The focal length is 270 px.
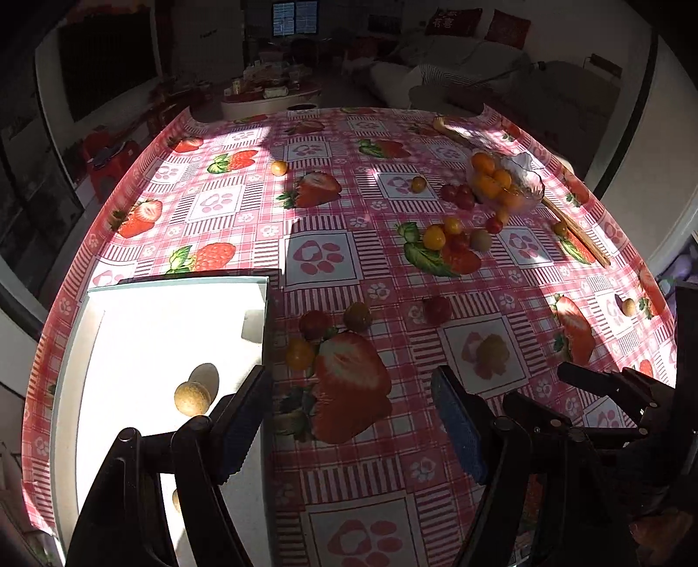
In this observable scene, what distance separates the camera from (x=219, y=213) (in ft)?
0.952

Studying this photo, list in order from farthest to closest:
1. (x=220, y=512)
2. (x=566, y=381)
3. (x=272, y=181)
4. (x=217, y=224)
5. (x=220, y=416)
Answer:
(x=272, y=181) > (x=217, y=224) > (x=566, y=381) > (x=220, y=416) > (x=220, y=512)

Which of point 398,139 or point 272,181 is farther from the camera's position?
point 398,139

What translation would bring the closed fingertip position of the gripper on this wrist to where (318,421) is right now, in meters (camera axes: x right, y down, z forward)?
(-0.023, 0.050, 0.040)

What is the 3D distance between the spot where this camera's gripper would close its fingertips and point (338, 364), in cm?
6.7

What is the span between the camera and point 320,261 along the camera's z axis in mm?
250

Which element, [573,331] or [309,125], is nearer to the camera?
[573,331]

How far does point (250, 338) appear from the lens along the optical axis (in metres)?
0.200

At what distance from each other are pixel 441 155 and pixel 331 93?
2.664 meters

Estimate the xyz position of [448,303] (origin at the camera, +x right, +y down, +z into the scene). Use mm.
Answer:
(81, 5, 215)

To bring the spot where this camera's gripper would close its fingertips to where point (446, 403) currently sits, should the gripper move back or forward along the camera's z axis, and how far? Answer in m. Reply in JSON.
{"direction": "back", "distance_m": 0.043}

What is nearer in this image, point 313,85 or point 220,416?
point 220,416

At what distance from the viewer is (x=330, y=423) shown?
6.69 inches

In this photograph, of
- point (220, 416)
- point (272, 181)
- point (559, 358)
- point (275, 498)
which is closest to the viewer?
point (220, 416)

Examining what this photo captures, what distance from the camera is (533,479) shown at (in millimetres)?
139

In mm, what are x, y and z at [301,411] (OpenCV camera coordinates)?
(-35, 78, 174)

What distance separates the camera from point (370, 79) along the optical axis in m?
1.951

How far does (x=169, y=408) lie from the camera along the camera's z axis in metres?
0.158

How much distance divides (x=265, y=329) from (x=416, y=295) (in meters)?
0.133

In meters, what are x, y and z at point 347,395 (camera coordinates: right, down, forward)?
(-0.003, 0.069, 0.182)

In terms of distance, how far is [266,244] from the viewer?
263 millimetres

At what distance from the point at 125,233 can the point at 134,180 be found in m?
0.106

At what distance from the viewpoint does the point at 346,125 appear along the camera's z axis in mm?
468

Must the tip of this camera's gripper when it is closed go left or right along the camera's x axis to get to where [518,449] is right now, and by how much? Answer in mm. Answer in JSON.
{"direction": "right", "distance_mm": 46}

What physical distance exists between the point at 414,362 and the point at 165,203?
1.270 feet

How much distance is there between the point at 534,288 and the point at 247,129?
0.584 meters

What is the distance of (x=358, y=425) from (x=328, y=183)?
0.286 metres
